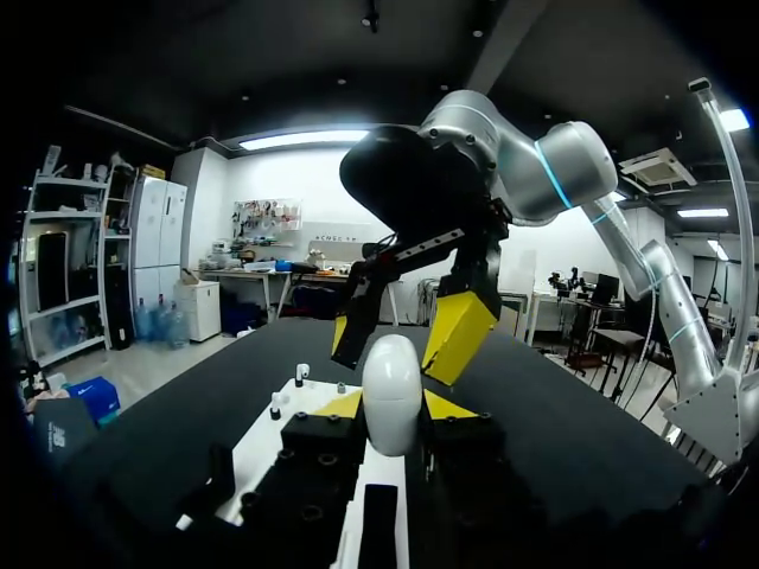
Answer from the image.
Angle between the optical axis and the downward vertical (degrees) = 85
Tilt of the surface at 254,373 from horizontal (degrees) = 0
